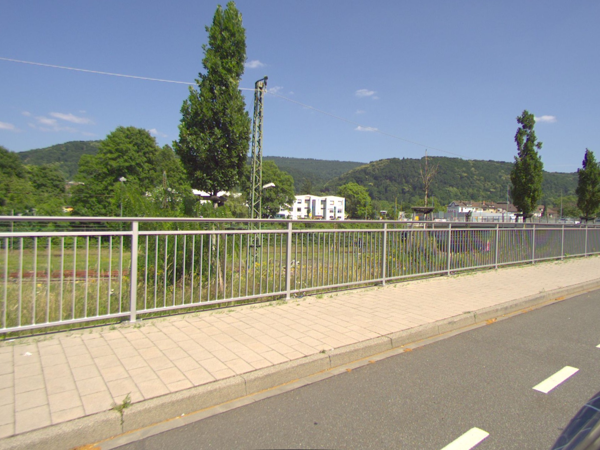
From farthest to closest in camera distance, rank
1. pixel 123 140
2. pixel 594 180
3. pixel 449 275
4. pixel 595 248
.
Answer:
pixel 123 140, pixel 594 180, pixel 595 248, pixel 449 275

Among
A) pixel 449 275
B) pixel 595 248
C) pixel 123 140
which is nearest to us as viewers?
pixel 449 275

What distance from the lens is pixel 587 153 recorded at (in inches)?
787

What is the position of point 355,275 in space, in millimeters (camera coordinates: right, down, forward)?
(1251, 1112, 8472)

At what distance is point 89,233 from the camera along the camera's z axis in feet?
14.5

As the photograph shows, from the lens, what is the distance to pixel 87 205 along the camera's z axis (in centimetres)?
7413

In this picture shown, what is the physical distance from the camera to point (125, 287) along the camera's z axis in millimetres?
7083

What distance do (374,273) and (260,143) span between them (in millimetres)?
16378

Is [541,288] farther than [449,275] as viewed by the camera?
No

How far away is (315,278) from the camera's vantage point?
25.6 ft

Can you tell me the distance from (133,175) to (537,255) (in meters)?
80.5

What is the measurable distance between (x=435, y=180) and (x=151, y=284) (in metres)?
8.80

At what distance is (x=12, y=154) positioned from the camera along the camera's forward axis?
238 ft

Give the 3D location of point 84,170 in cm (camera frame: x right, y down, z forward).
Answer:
(-4542, -1117, 7789)

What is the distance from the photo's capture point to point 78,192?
7518 centimetres

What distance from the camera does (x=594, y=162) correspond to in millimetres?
19912

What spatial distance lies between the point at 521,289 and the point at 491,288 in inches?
21.4

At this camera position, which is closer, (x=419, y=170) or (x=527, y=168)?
(x=419, y=170)

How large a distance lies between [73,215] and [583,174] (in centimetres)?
2411

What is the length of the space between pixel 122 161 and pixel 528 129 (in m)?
75.5

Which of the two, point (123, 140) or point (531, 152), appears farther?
point (123, 140)

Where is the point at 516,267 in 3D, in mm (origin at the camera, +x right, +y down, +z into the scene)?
(6245, 1176, 10794)

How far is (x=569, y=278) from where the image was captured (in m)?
9.29
